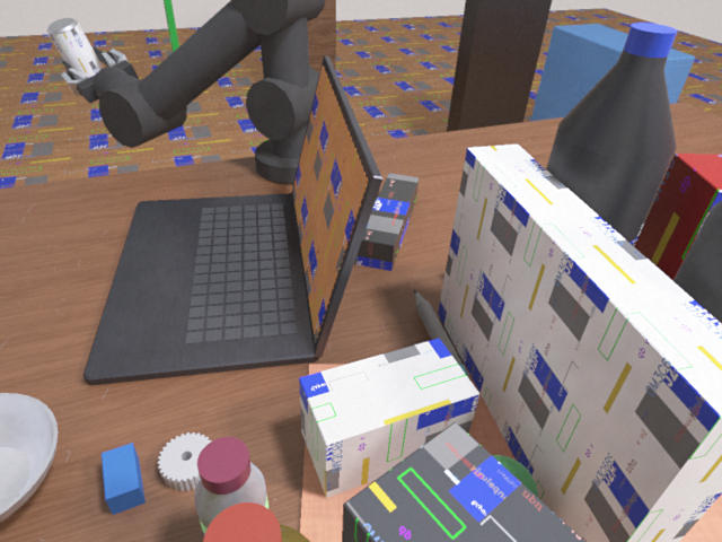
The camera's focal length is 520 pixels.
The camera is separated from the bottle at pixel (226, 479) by thirty centimetres.
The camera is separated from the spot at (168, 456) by forty-two centimetres.
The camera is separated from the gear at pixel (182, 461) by forty-one centimetres.
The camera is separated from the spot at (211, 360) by fifty centimetres.
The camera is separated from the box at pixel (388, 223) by sixty-six centimetres.
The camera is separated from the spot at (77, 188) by seventy-eight centimetres.
